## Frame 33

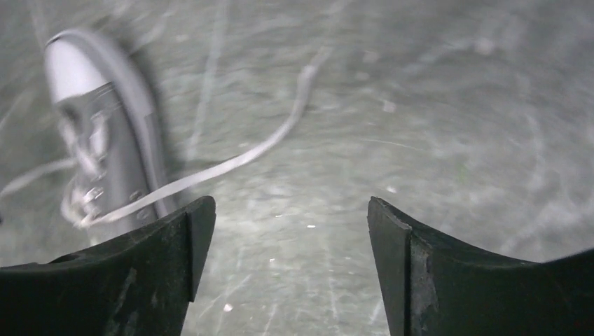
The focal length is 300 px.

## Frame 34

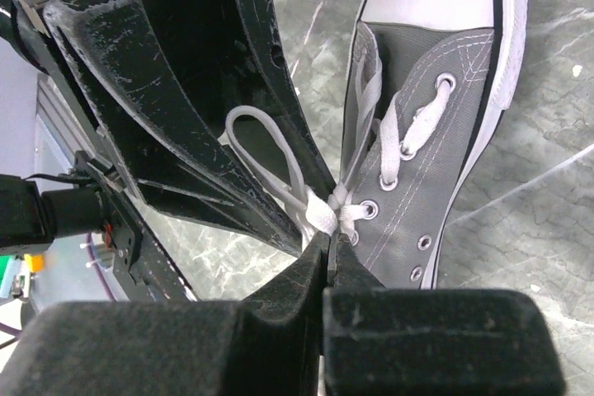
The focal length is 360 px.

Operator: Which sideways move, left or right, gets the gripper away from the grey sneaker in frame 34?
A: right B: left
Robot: B
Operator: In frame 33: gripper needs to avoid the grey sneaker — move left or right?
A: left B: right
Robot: B
